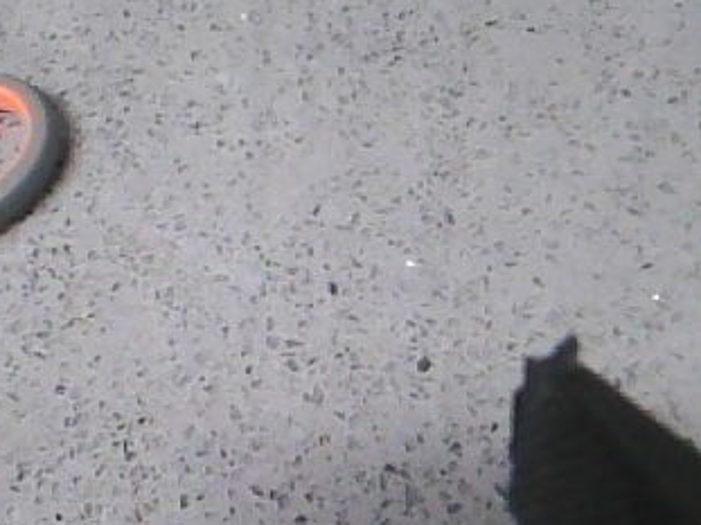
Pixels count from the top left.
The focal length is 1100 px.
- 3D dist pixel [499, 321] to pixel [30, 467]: 109 mm.
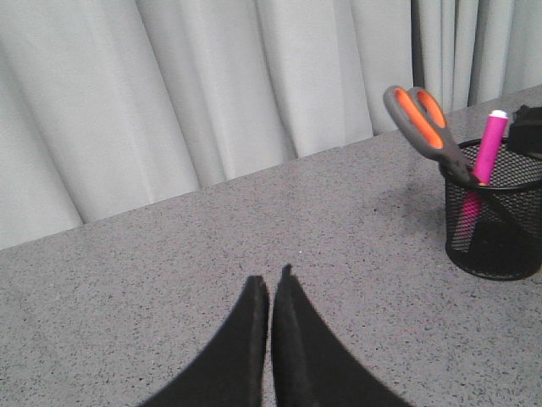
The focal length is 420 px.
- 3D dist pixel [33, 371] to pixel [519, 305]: 408 mm.
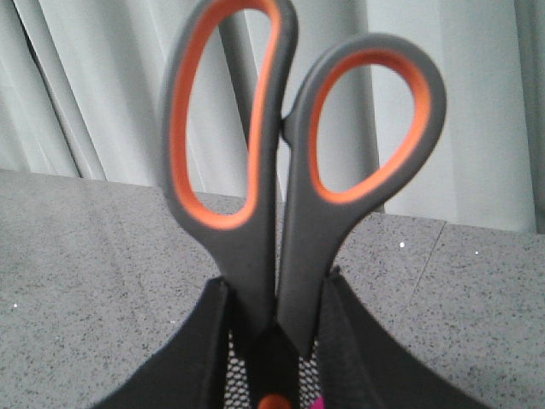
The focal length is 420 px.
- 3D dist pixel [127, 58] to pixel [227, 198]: 223 mm.
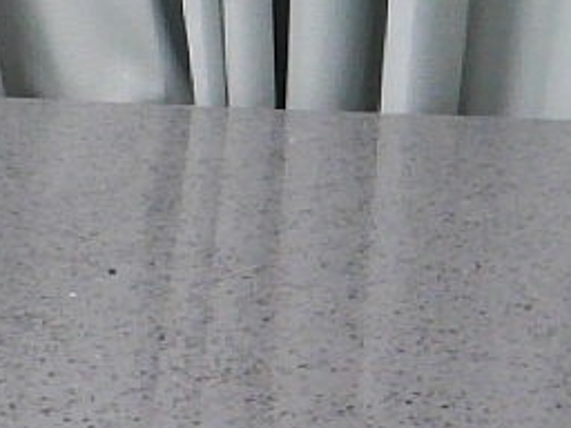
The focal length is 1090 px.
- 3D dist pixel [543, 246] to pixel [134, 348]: 189 mm.
